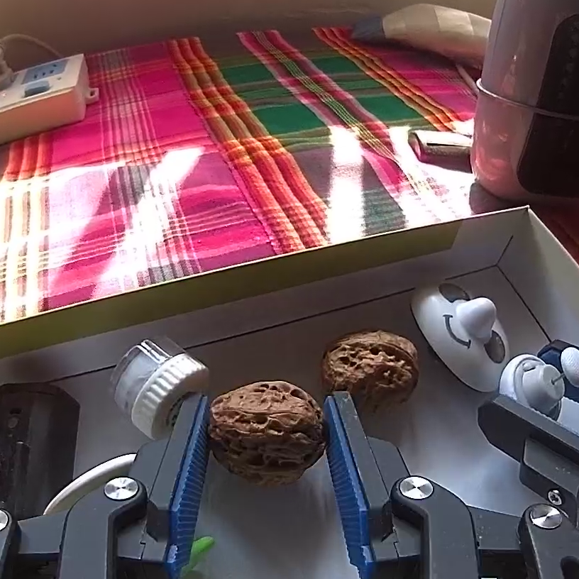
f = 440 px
Input: Using top-left origin pixel coordinates, which of the grey-and-black fan heater or the black block @ [26, 447] has the maximum vertical coordinate? Answer in JSON.
Output: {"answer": "the black block"}
Input: So that the arms' paths don't cross, which object should the right-hand arm in the image handle, the black block @ [26, 447] or the white-capped little jar? Answer in JSON.
Output: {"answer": "the white-capped little jar"}
Input: Which way should the camera pan to push the grey-and-black fan heater further from the centre of the view, left or right? Answer in JSON.
Output: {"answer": "left"}
Input: Sliding the camera sideways to centre the white-capped little jar, which way should it move, left or right? Answer in JSON.
Output: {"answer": "left"}
Input: If the two vertical halves of the frame changed places, would the part of the white shallow box @ [140, 309] be found to the right of the centre line? Answer in JSON.
Output: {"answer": "yes"}
Input: Suppose something hits the grey-and-black fan heater on the side opposite the brown walnut. Does the grey-and-black fan heater move left or right in the image? Answer in JSON.
Output: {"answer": "left"}
